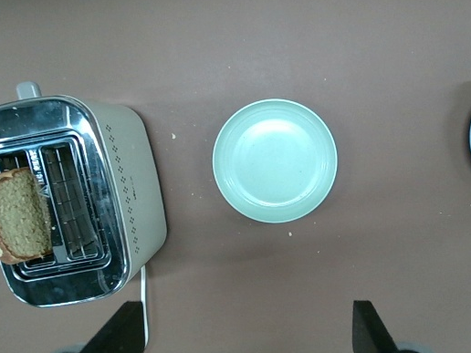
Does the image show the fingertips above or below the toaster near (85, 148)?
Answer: below
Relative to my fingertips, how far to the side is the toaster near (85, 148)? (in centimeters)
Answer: 20.4 to the left
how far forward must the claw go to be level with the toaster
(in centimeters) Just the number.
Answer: 24.5
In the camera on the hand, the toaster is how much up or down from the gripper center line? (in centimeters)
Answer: 7.1 up
